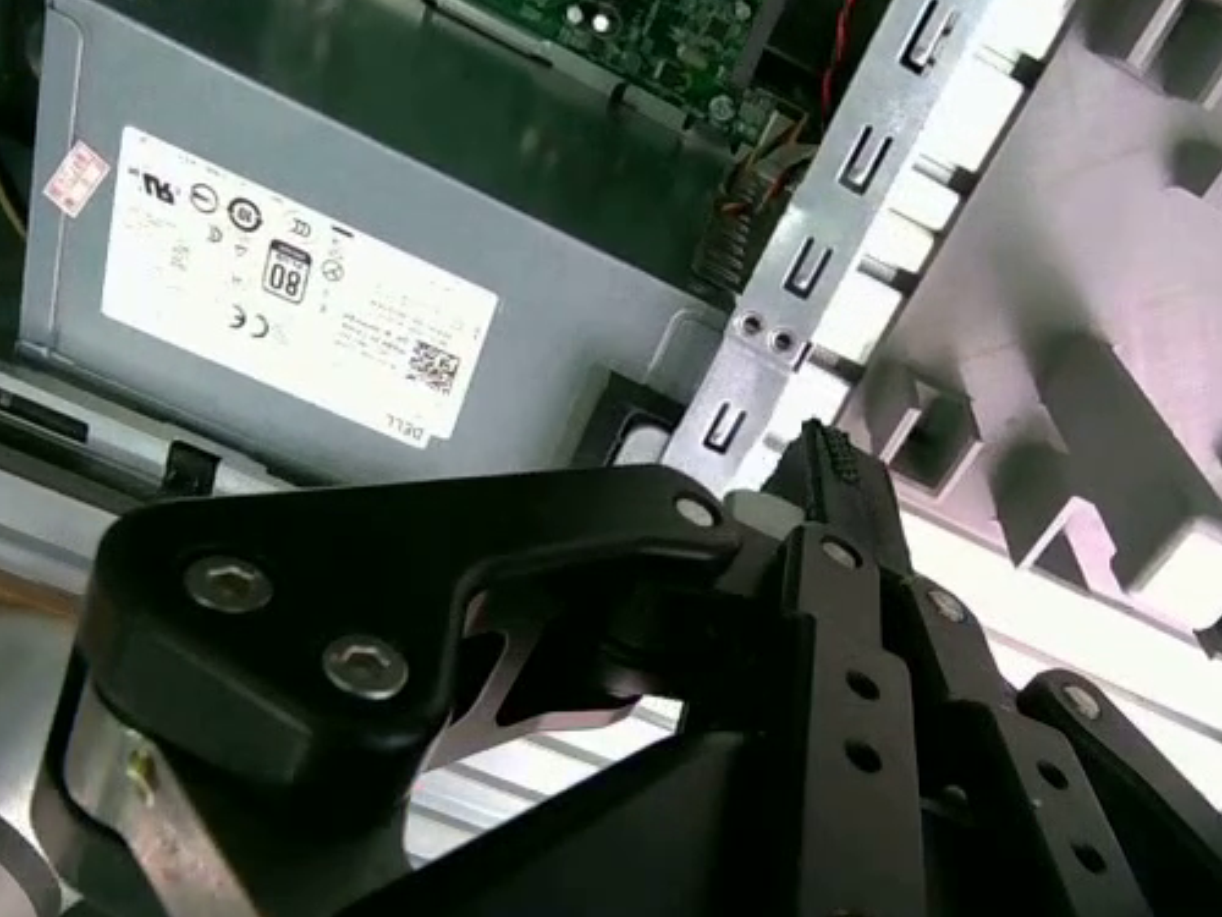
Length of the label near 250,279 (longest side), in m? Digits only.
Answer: 0.077
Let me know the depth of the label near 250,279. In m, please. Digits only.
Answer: 0.202
